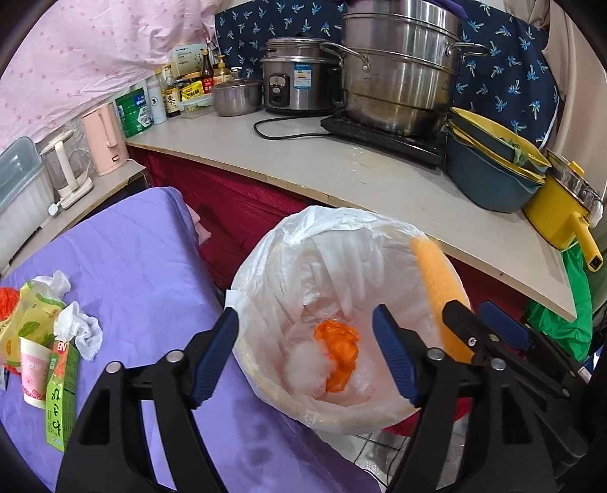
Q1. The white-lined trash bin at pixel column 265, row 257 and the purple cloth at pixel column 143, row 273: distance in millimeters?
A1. roughly 185 mm

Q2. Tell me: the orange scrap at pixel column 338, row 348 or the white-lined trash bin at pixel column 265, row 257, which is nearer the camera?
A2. The white-lined trash bin is closer to the camera.

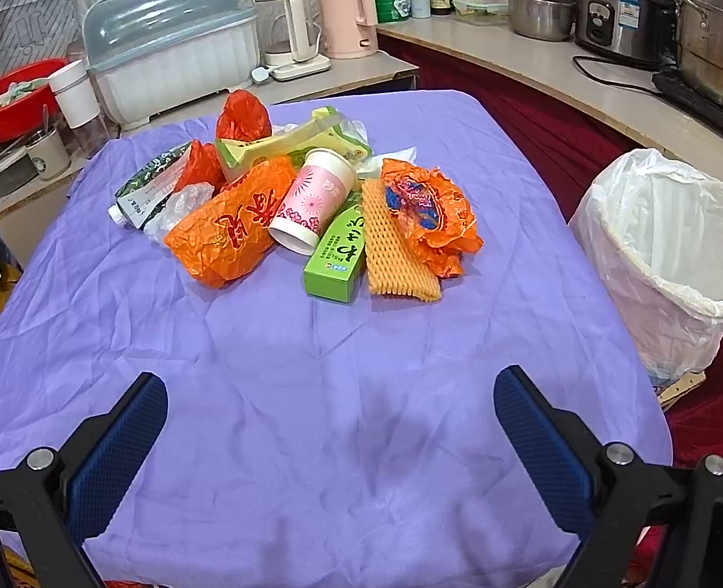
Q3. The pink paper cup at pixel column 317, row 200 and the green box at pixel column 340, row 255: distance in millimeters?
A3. roughly 55 mm

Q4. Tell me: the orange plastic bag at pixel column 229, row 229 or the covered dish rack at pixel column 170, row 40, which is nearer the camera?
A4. The orange plastic bag is closer to the camera.

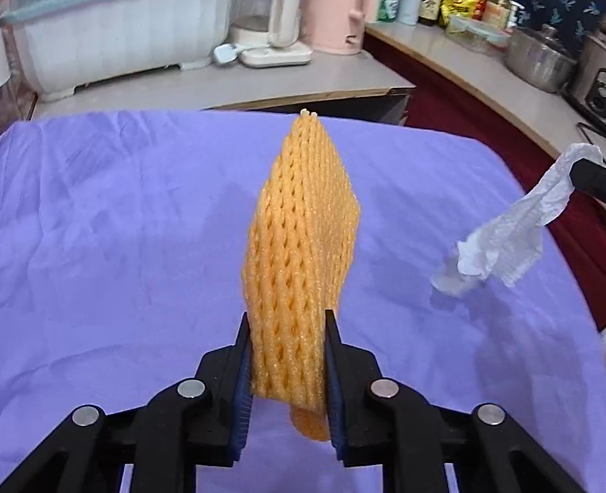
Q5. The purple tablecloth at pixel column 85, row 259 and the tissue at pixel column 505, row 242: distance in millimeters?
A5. roughly 301 mm

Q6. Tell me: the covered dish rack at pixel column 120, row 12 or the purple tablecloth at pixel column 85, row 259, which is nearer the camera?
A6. The purple tablecloth is closer to the camera.

